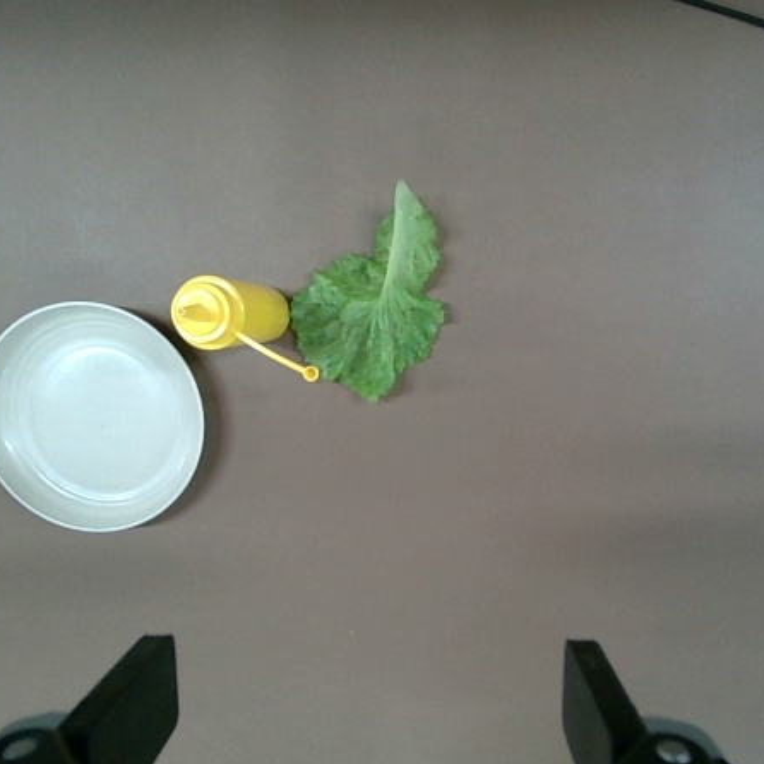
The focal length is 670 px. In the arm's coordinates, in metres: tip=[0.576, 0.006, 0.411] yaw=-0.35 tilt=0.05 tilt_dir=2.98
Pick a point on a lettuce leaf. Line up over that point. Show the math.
Lettuce leaf: pixel (365, 321)
Going straight down, the gripper lands at: (425, 423)
Gap right in the picture ≈ -0.048 m
Gap up in the picture ≈ 0.088 m
Picture right, in the arm's axes = (cos(yaw), sin(yaw)) = (cos(-0.35), sin(-0.35)) = (0.939, -0.343)
Picture up, in the arm's axes = (-sin(yaw), cos(yaw)) = (0.343, 0.939)
Move = gap right * picture right + gap up * picture up = -0.048 * (0.939, -0.343) + 0.088 * (0.343, 0.939) = (-0.015, 0.099) m
New position = tip + move = (0.576, 0.006) + (-0.015, 0.099) = (0.561, 0.105) m
Length of the move = sqrt((-0.015)^2 + 0.099^2) = 0.100 m
Already lined up (within 0.02 m)? 0.100 >= 0.02, so no
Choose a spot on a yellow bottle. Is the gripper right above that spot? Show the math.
Yellow bottle: pixel (220, 312)
Going straight down, the gripper lands at: (425, 423)
Gap right in the picture ≈ -0.124 m
Gap up in the picture ≈ 0.093 m
Picture right, in the arm's axes = (cos(yaw), sin(yaw)) = (cos(-0.35), sin(-0.35)) = (0.939, -0.343)
Picture up, in the arm's axes = (-sin(yaw), cos(yaw)) = (0.343, 0.939)
Move = gap right * picture right + gap up * picture up = -0.124 * (0.939, -0.343) + 0.093 * (0.343, 0.939) = (-0.085, 0.130) m
New position = tip + move = (0.576, 0.006) + (-0.085, 0.130) = (0.491, 0.136) m
Length of the move = sqrt((-0.085)^2 + 0.130^2) = 0.155 m
Lined up (within 0.02 m)? 0.155 >= 0.02, so no
